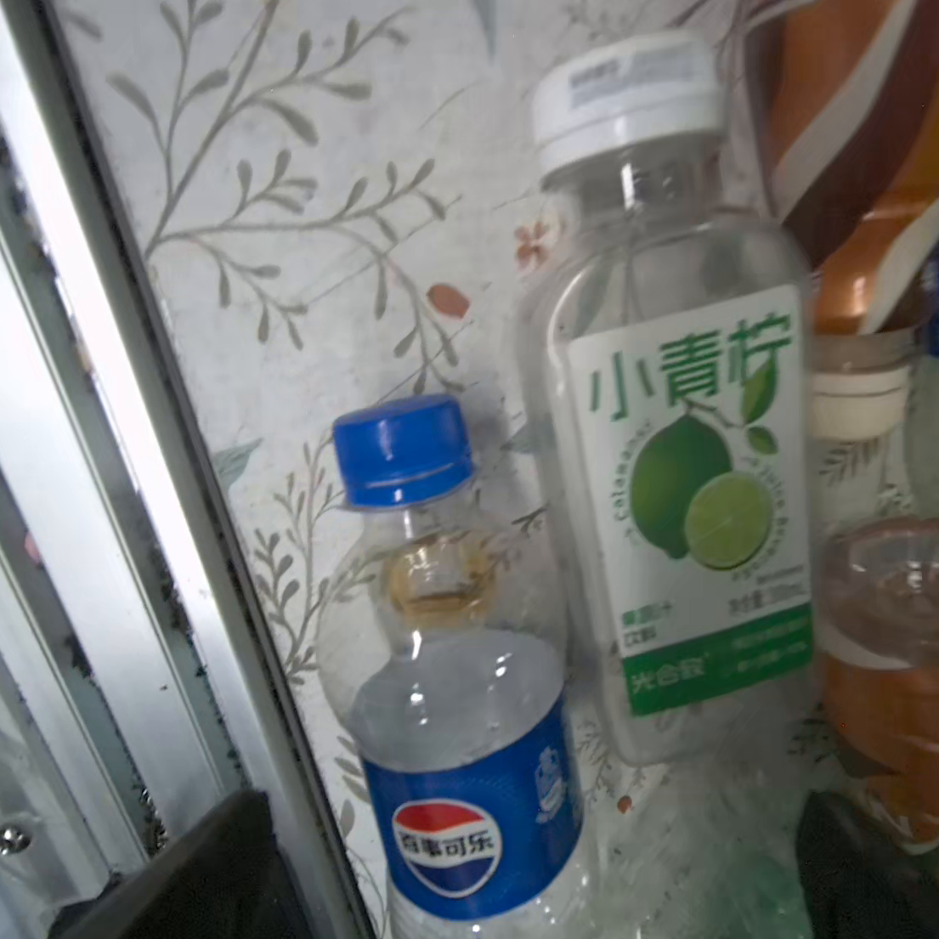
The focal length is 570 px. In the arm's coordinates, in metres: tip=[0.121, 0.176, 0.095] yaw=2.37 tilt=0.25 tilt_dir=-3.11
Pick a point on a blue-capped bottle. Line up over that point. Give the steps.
Blue-capped bottle: pixel (458, 706)
Where the gripper would land: (504, 683)
Error right in the image ~ -0.011 m
Error up in the image ~ -0.003 m
Image right, in the arm's axes = (cos(yaw), sin(yaw)) = (cos(2.37), sin(2.37)) = (-0.717, 0.697)
Image up, in the arm's axes = (-sin(yaw), cos(yaw)) = (-0.697, -0.717)
Move = error right * image right + error up * image up = -0.011 * (-0.717, 0.697) + (-0.003) * (-0.697, -0.717) = (0.010, -0.006) m
New position = tip + move = (0.121, 0.176) + (0.010, -0.006) = (0.131, 0.170) m
Distance to move = sqrt(0.010**2 + (-0.006)**2) = 0.012 m
Lined up to begin with (within 0.02 m)? 0.012 < 0.02, so yes
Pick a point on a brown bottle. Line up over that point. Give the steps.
Brown bottle: pixel (936, 672)
Where the gripper would land: (504, 683)
Error right in the image ~ 0.105 m
Error up in the image ~ -0.004 m
Image right, in the arm's axes = (cos(yaw), sin(yaw)) = (cos(2.37), sin(2.37)) = (-0.717, 0.697)
Image up, in the arm's axes = (-sin(yaw), cos(yaw)) = (-0.697, -0.717)
Move = error right * image right + error up * image up = 0.105 * (-0.717, 0.697) + (-0.004) * (-0.697, -0.717) = (-0.072, 0.076) m
New position = tip + move = (0.121, 0.176) + (-0.072, 0.076) = (0.049, 0.252) m
Distance to move = sqrt((-0.072)**2 + 0.076**2) = 0.105 m
Lined up to begin with (within 0.02 m)? 0.105 >= 0.02, so no
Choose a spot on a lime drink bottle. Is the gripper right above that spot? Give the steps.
Lime drink bottle: pixel (696, 494)
Where the gripper would land: (504, 683)
Error right in the image ~ 0.046 m
Error up in the image ~ 0.039 m
Image right, in the arm's axes = (cos(yaw), sin(yaw)) = (cos(2.37), sin(2.37)) = (-0.717, 0.697)
Image up, in the arm's axes = (-sin(yaw), cos(yaw)) = (-0.697, -0.717)
Move = error right * image right + error up * image up = 0.046 * (-0.717, 0.697) + 0.039 * (-0.697, -0.717) = (-0.060, 0.004) m
New position = tip + move = (0.121, 0.176) + (-0.060, 0.004) = (0.061, 0.180) m
Distance to move = sqrt((-0.060)**2 + 0.004**2) = 0.060 m
Lined up (within 0.02 m)? 0.060 >= 0.02, so no
